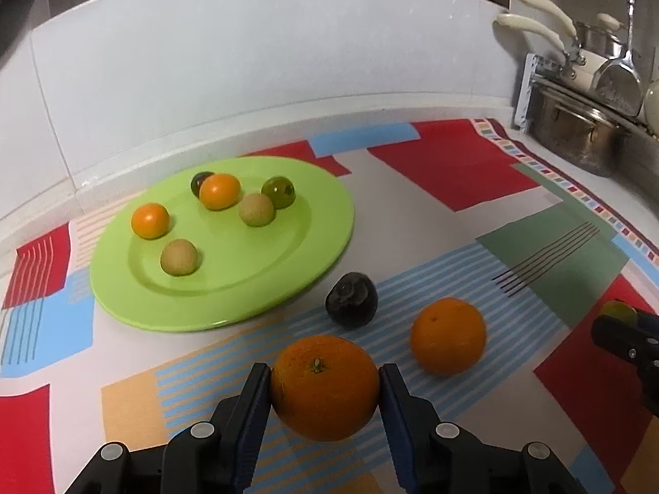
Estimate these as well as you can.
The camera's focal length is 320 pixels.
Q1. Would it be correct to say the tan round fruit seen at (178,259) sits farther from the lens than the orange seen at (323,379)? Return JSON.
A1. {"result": "yes"}

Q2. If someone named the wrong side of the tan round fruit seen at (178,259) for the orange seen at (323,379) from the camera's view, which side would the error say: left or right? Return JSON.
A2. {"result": "left"}

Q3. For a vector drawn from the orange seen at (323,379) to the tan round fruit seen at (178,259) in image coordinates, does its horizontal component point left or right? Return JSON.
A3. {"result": "left"}

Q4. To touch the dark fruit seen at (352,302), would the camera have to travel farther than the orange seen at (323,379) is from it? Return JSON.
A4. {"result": "yes"}

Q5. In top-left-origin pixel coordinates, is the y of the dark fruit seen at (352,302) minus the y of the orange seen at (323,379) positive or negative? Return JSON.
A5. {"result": "negative"}

